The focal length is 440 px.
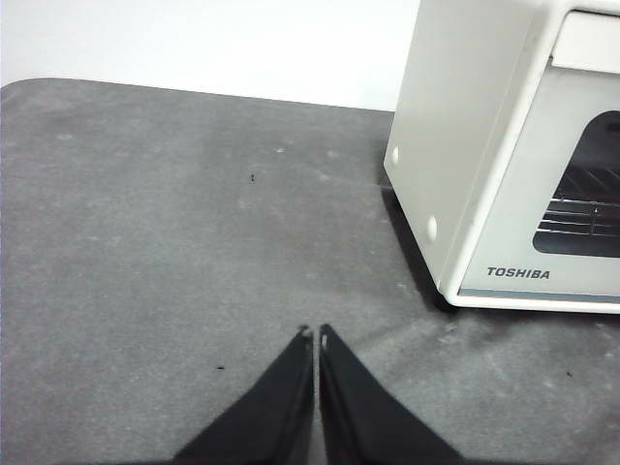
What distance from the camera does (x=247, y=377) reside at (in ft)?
0.824

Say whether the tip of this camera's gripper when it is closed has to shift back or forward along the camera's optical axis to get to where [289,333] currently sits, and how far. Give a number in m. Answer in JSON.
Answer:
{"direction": "forward", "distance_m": 0.159}

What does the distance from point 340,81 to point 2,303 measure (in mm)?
547

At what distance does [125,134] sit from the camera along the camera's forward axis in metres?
0.514

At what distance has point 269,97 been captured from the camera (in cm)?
68.9

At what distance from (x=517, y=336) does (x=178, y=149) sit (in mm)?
387

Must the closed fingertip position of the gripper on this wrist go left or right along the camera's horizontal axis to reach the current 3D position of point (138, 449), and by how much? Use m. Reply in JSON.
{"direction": "left", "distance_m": 0.086}

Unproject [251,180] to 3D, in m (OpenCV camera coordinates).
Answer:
(-0.068, -0.054, 0.454)

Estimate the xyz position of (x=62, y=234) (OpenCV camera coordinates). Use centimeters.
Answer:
(-19.7, 0.2, 34.1)

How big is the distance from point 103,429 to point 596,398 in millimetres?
276

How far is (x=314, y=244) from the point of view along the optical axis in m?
0.369

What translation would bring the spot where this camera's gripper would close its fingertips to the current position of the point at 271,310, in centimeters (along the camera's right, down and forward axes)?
(-3.2, 2.3, 17.5)

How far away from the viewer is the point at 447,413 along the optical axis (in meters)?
0.245

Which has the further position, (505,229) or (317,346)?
(505,229)

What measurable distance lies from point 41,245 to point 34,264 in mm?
23

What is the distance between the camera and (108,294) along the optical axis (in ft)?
0.961

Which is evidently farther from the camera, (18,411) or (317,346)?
(18,411)

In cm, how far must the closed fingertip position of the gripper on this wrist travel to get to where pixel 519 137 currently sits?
15.9

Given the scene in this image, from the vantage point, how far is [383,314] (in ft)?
1.007

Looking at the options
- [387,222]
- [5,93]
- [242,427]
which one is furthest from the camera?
[5,93]

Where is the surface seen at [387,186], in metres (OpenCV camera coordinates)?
(0.077, -0.051, 0.479)

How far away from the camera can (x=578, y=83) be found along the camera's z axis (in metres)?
0.207

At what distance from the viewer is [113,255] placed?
32.8cm

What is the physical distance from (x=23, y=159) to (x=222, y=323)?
0.304 m

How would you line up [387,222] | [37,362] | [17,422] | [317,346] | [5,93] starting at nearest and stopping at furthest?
[317,346]
[17,422]
[37,362]
[387,222]
[5,93]

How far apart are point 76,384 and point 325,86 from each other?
56.5cm

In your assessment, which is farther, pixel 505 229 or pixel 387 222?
pixel 387 222
